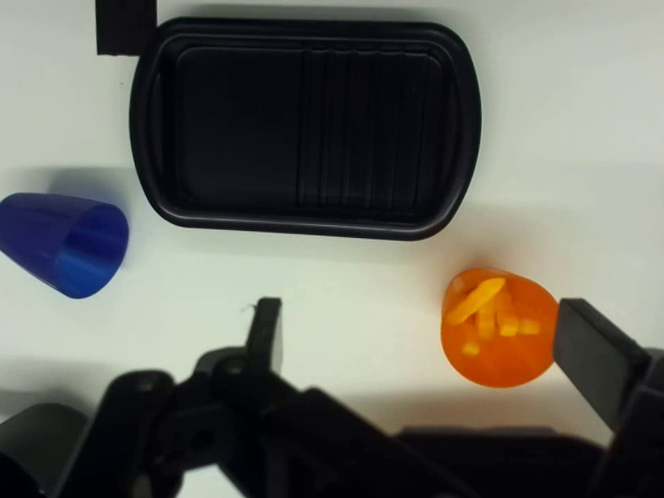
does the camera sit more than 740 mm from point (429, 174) no
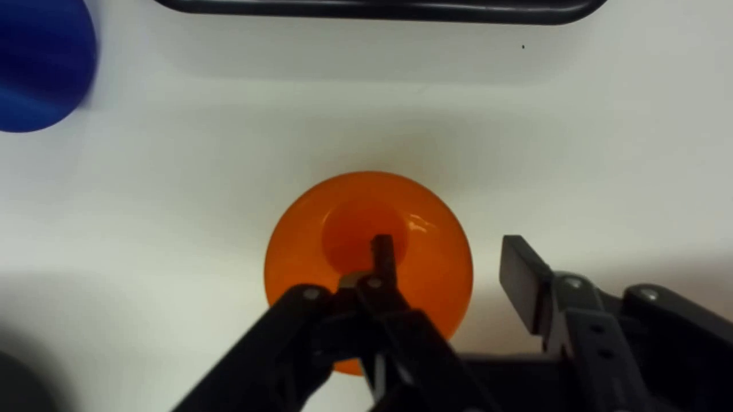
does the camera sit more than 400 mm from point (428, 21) no
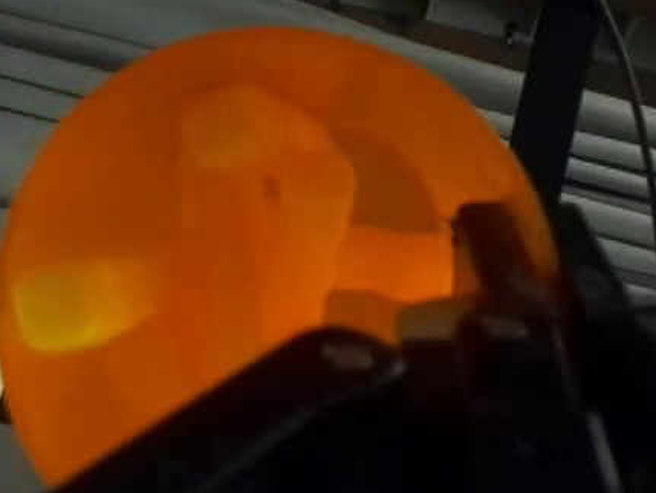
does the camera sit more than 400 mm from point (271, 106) no
